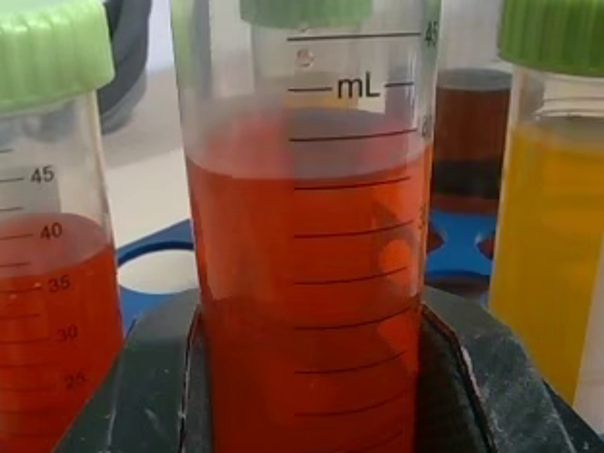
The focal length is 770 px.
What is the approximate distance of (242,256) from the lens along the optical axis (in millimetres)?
76

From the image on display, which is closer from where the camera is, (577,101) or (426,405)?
(426,405)

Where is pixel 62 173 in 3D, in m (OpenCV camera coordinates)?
(-0.037, -0.008, 0.115)

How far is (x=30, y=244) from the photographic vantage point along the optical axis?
0.12 metres

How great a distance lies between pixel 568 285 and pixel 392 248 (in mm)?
66

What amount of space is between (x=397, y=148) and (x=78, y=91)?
5.7cm

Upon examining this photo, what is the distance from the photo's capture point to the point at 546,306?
0.441 ft

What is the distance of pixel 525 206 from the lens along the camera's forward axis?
0.435 ft

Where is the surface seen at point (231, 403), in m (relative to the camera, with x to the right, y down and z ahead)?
(-0.008, 0.019, 0.082)

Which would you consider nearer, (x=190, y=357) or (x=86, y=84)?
(x=190, y=357)

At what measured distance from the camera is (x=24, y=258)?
11.7cm

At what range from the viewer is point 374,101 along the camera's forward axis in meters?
0.07

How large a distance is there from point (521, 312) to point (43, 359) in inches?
3.24

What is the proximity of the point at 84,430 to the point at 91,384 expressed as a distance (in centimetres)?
6.6

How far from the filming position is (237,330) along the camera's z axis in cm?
7.9

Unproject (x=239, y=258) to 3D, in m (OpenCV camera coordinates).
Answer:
(-0.006, 0.003, 0.077)

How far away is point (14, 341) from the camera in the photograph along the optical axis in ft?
0.40

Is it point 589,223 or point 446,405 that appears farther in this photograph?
point 589,223

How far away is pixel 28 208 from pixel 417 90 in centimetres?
6.6

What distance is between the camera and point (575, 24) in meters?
0.12

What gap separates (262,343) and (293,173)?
0.02 metres
